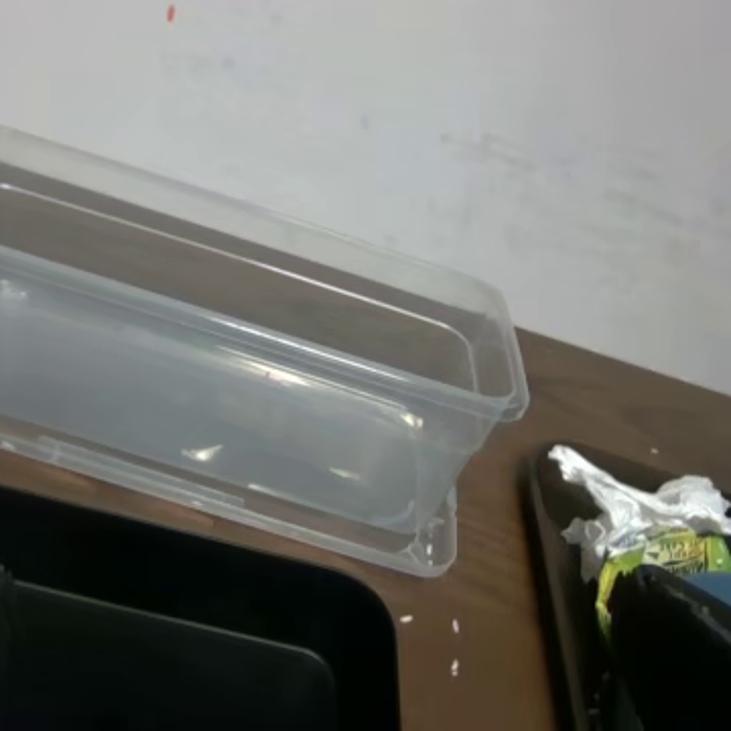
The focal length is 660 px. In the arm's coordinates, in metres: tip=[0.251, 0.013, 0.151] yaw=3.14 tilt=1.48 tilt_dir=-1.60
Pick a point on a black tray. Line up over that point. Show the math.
Black tray: at (191, 632)
Where the gripper would land: below the image
Error right in the image: about -0.003 m
Error up in the image: about 0.105 m
Image right, in the arm's axes = (cos(yaw), sin(yaw)) = (cos(3.14), sin(3.14)) = (-1.000, 0.002)
Image up, in the arm's axes = (-sin(yaw), cos(yaw)) = (-0.002, -1.000)
Move = error right * image right + error up * image up = -0.003 * (-1.000, 0.002) + 0.105 * (-0.002, -1.000) = (0.003, -0.105) m
New position = tip + move = (0.251, 0.013) + (0.003, -0.105) = (0.254, -0.092) m
Distance to move = sqrt(0.003^2 + (-0.105)^2) = 0.105 m
Lined up already (within 0.02 m)? 0.105 >= 0.02, so no
